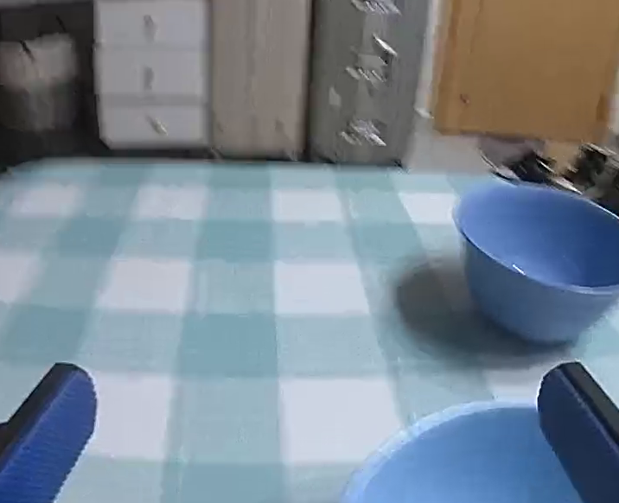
### Determine whether the spot at (97,138) or the spot at (376,384) is closer to the camera.
spot at (376,384)

### Tell me which of the spot at (283,357) and the spot at (430,149) is more distant from the lens.
spot at (430,149)

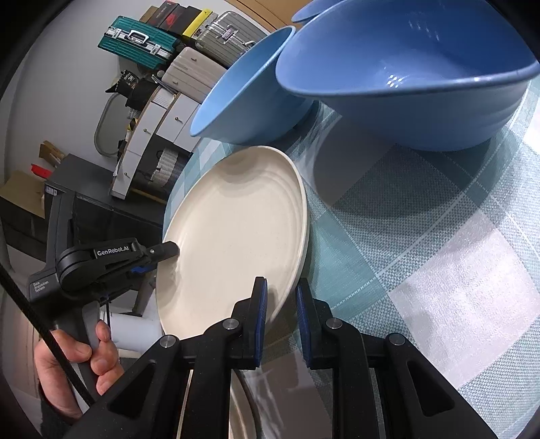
### Determine whether the spot at (157,136) or the spot at (128,323) is closer to the camera.
spot at (128,323)

### Tell me which of the spot at (280,64) and the spot at (167,151) is more distant from the lens.
spot at (167,151)

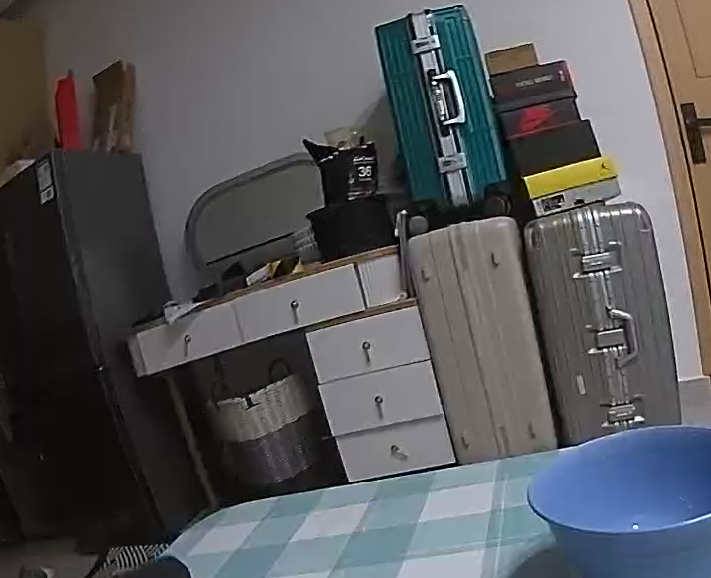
### Determine whether the spot at (101,526) or the spot at (455,37) is closer to the camera.
spot at (455,37)

### Tell me which of the spot at (362,21) and the spot at (548,400) is more distant from the lens.
spot at (362,21)

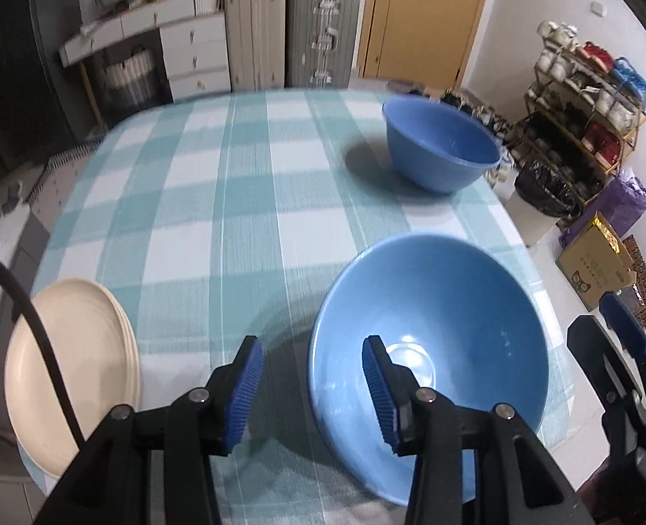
### Determine whether the spot at (320,56) or the spot at (187,132) is closer to the camera.
spot at (187,132)

### Tell me which of the spot at (100,148) and the spot at (128,371) is more distant from the lens.
spot at (100,148)

